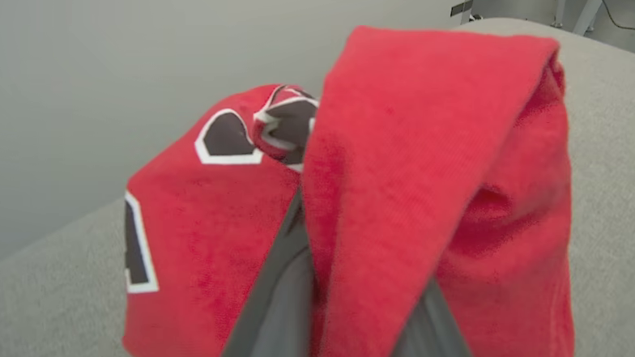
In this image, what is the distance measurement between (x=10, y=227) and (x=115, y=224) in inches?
11.52

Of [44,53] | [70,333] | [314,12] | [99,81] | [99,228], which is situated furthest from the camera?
[314,12]

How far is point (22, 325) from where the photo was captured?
0.25 metres

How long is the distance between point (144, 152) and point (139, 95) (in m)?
0.08

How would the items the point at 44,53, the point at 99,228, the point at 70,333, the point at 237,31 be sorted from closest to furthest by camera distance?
the point at 70,333, the point at 99,228, the point at 44,53, the point at 237,31

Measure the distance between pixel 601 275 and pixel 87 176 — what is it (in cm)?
54.8

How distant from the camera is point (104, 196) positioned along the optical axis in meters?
0.54

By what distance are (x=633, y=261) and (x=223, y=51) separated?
47.8cm

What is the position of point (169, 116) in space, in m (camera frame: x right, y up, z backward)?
(-0.197, 0.084, -0.527)

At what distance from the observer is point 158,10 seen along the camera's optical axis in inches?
17.25

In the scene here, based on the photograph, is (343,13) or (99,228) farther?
(343,13)

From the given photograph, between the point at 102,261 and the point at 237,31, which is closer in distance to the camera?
the point at 102,261

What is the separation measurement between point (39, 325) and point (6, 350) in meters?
0.02

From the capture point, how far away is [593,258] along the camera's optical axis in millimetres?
258

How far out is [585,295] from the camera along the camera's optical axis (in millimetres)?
241

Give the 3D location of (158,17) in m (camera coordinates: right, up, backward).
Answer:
(-0.182, 0.185, -0.443)

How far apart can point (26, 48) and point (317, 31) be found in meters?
0.36

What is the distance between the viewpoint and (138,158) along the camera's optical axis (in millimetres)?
536

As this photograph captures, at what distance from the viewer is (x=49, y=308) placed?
25.9 cm

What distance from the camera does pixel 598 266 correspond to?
0.834 ft

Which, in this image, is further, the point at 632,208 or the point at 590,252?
the point at 632,208

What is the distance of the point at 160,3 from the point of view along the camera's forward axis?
17.11 inches

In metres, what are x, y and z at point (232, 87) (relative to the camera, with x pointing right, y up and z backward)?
(-0.119, 0.130, -0.553)
